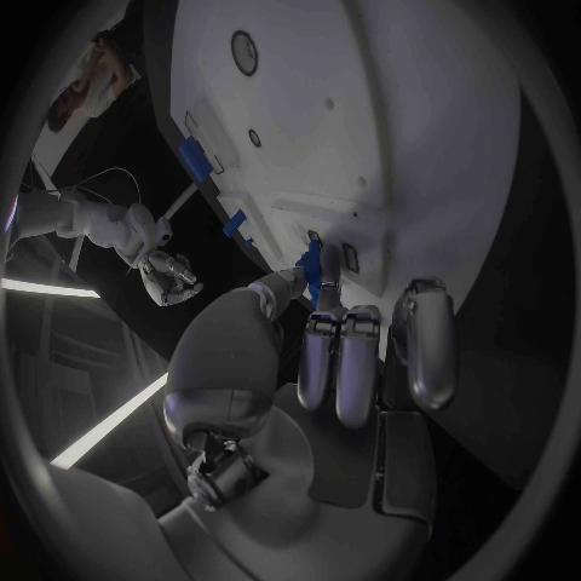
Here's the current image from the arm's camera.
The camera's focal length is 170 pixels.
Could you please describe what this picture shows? A wrist-camera view shows a metallic robotic hand reaching towards a large pale panel with small blue parts on it, with another robotic arm off to the left.
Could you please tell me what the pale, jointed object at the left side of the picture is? It is a robotic arm with a fingered hand.
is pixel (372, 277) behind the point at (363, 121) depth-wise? Yes.
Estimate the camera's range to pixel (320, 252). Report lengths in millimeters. 128
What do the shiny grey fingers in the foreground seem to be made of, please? Metal, by the look of it.
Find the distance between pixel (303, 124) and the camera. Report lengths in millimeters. 65
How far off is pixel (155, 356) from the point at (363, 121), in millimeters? 3225
